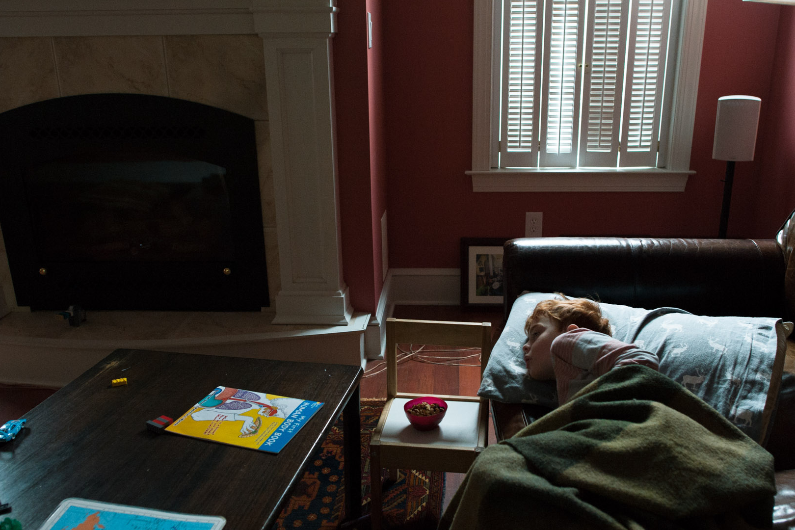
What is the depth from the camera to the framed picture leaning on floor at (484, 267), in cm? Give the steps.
Opposite edges: (484, 237), (484, 305)
Real size parallel to the image plane ≈ 34.5 cm
Apparent size = 305 - 237 = 68 px
Focal length ≈ 630 px
Distance = focal length * real size / apparent size = 630 * 34.5 / 68 = 319.6 cm
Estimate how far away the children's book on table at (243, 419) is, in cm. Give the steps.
Opposite edges: (165, 430), (321, 403)
Real size parallel to the image plane ≈ 34.3 cm
Apparent size = sqrt((321 - 165)^2 + (430 - 403)^2) = 158 px
Distance = focal length * real size / apparent size = 630 * 34.3 / 158 = 136.8 cm
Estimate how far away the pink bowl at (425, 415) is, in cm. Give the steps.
Opposite edges: (403, 407), (447, 407)
Real size parallel to the image plane ≈ 10.9 cm
Apparent size = 447 - 403 = 44 px
Distance = focal length * real size / apparent size = 630 * 10.9 / 44 = 156.1 cm
